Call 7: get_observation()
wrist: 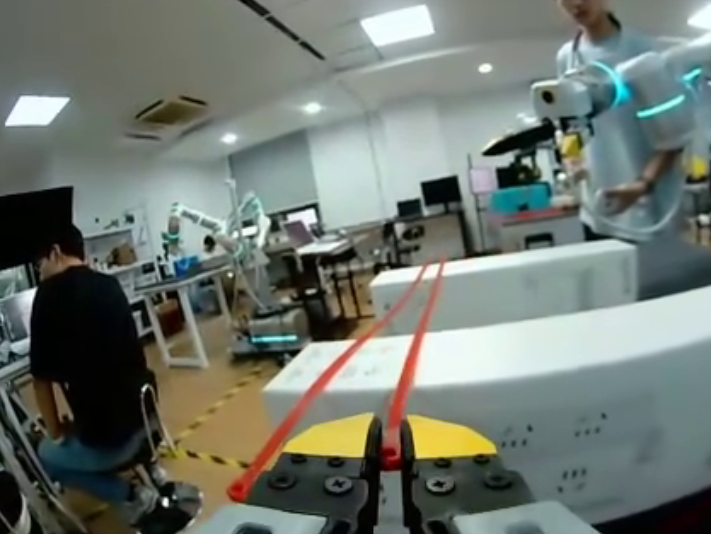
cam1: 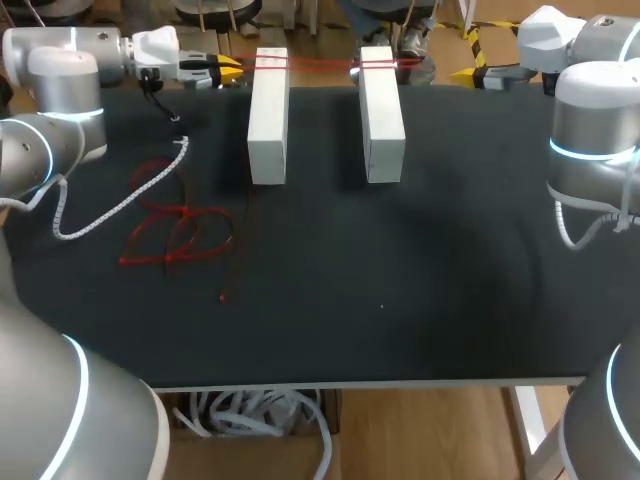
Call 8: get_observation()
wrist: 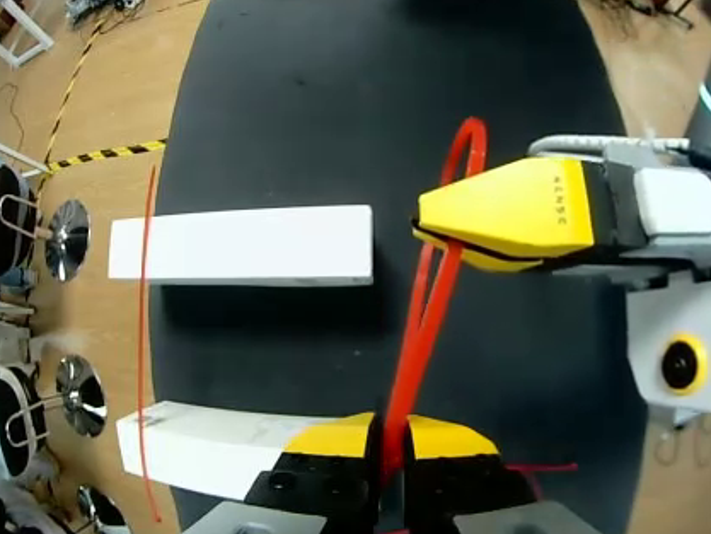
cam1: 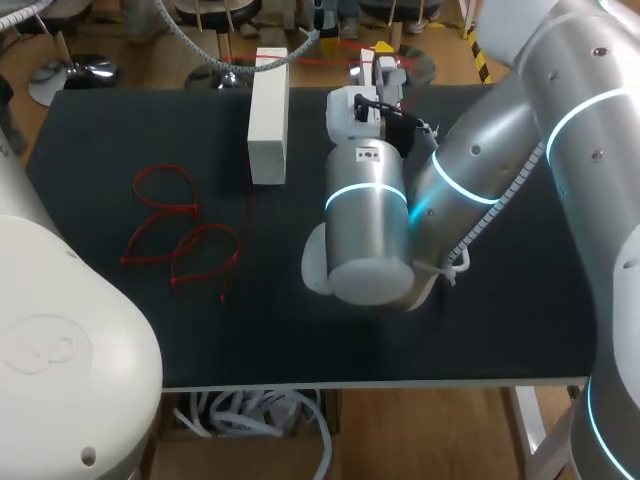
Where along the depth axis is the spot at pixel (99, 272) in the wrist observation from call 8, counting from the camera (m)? Depth: 1.29 metres.
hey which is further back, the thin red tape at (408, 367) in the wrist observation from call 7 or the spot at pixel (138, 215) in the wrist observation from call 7 Farther: the spot at pixel (138, 215) in the wrist observation from call 7
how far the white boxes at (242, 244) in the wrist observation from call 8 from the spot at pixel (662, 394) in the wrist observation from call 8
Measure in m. roughly 0.32 metres
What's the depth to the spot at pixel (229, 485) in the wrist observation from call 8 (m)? 0.29 metres from the camera.
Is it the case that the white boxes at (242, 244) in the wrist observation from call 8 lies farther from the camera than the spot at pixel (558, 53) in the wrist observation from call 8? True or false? false
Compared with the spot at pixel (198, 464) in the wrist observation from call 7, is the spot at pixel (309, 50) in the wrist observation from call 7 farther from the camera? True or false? true
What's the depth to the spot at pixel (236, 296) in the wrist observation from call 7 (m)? The spot at pixel (236, 296) in the wrist observation from call 7 sits about 4.23 metres away.
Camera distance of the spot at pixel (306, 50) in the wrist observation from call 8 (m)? About 0.46 metres.
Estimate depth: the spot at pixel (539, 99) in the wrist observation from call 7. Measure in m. Maybe 0.48 metres.
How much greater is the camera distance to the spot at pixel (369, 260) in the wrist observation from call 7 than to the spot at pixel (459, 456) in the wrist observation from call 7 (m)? Depth difference is 4.55 metres.
